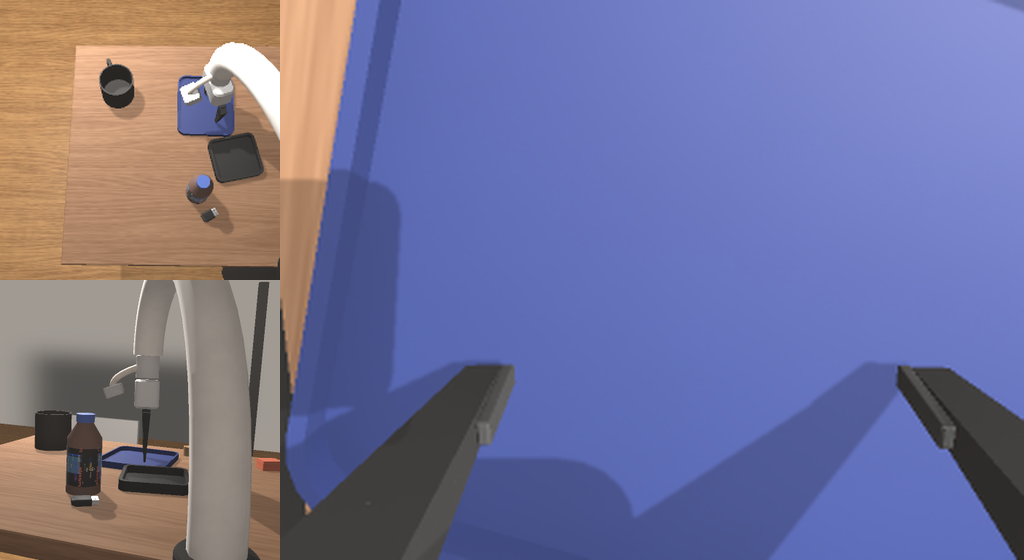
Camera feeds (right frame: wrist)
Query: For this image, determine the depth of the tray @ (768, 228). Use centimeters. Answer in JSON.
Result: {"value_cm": 14.5}
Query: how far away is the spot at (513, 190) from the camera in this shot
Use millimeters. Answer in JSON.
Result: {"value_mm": 143}
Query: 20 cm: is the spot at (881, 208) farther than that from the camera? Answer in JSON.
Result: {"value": false}
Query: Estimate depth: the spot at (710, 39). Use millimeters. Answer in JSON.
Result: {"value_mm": 134}
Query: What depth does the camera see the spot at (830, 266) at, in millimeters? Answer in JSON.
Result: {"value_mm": 147}
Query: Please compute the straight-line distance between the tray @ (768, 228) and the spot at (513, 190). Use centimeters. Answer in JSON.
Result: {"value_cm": 5.0}
